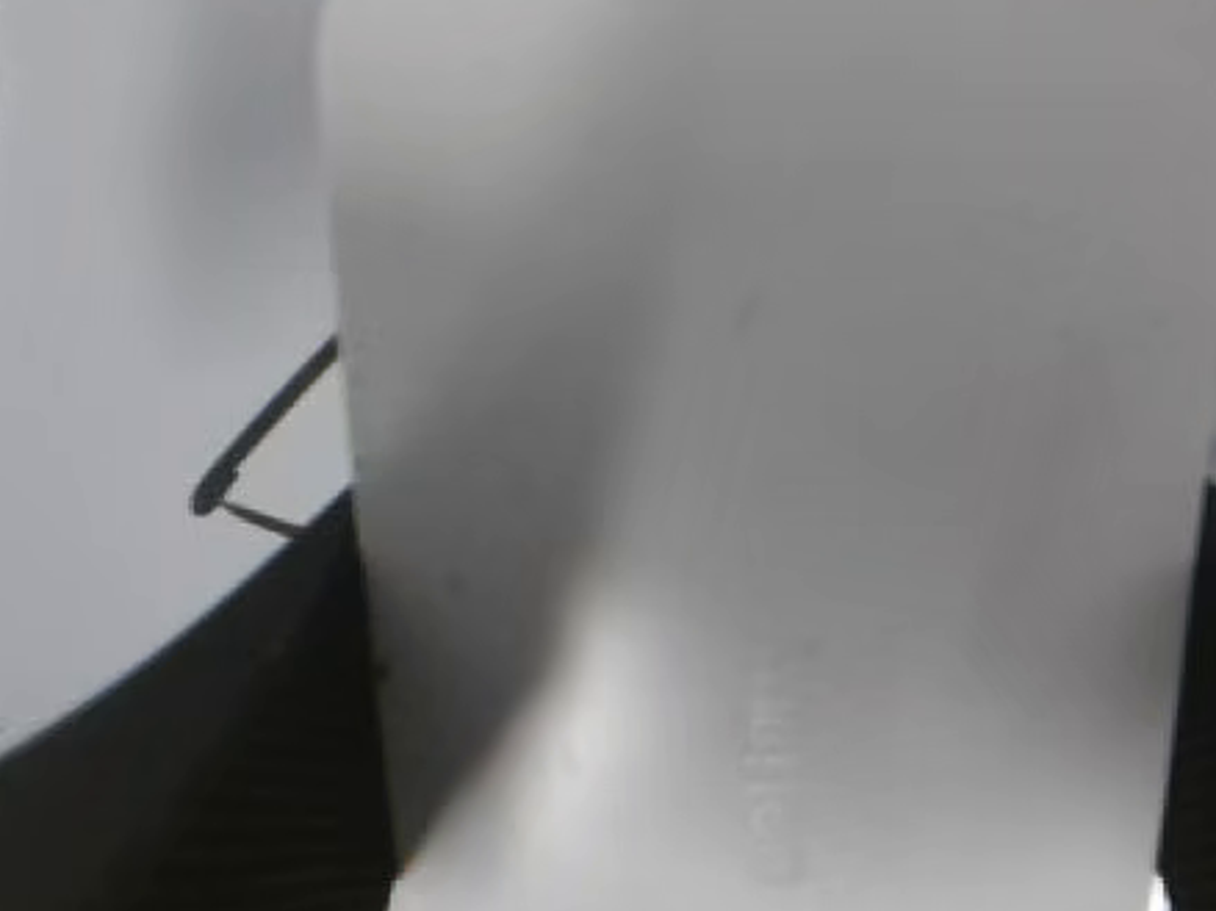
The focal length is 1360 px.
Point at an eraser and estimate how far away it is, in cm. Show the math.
Pixel: (785, 347)
Edges: (350, 411), (1211, 411)
Apparent span = 1211 − 350 = 861 px
Physical span ≈ 6.1 cm
Distance from the camera = focal length × physical span ÷ apparent span = 1360 × 6.1 ÷ 861 = 9.6 cm
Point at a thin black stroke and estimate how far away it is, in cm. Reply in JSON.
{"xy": [250, 441], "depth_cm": 16.9}
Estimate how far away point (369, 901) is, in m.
0.099
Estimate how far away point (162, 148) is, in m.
0.157
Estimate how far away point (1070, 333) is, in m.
0.095
